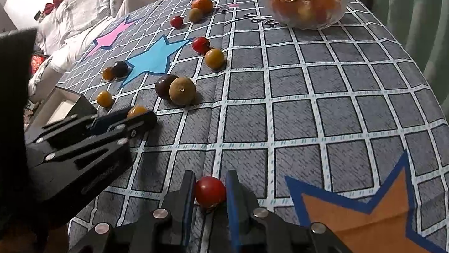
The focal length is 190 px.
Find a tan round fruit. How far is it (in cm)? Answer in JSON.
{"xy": [181, 91], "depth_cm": 17.2}
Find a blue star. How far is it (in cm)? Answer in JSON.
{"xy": [153, 61], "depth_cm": 26.3}
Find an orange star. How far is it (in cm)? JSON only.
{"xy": [353, 220], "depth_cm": 8.4}
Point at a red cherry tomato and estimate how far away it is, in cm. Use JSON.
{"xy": [209, 189], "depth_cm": 10.7}
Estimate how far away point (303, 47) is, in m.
0.182
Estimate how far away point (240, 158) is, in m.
0.137
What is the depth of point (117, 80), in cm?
27.3
